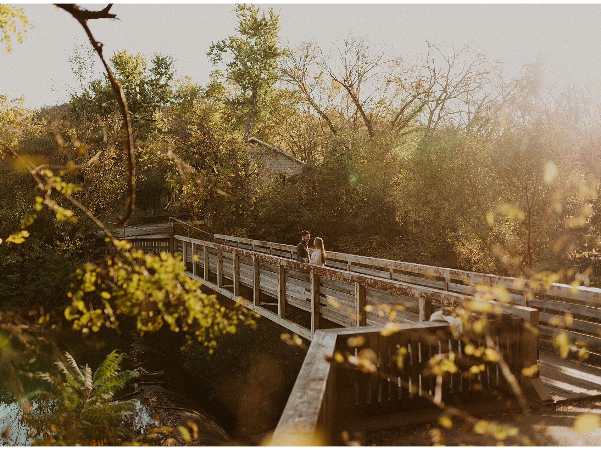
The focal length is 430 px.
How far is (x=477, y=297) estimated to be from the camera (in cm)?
447

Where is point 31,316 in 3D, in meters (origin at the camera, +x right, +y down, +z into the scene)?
(-13.09, 4.45, 21.29)

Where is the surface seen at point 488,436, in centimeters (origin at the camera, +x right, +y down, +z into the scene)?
(157, 176, 360)

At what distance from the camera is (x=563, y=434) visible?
3.68m

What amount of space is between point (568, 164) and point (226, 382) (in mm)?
12473

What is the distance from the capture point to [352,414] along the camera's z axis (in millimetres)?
3779

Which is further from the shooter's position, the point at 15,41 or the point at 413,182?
the point at 413,182

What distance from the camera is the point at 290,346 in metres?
15.0

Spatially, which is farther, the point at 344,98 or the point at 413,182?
the point at 344,98

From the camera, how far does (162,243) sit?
2043 cm

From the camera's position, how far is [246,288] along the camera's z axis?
13.8 metres

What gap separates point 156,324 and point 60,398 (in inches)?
213

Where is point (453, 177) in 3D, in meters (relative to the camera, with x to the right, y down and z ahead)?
(4.85, -1.51, 13.71)

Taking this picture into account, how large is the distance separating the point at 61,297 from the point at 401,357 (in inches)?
830

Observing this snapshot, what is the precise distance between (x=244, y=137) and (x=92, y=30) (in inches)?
823

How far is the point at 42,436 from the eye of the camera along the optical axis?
29.1ft

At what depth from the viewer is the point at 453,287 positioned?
830 cm

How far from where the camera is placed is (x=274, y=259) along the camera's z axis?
9.62m

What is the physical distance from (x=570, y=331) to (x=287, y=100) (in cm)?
3005

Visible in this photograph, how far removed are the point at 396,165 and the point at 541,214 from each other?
31.6 feet

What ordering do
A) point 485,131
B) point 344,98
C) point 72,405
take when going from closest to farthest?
1. point 72,405
2. point 485,131
3. point 344,98

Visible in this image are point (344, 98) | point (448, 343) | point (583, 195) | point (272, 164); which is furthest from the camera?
point (344, 98)

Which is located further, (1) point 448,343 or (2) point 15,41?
(2) point 15,41
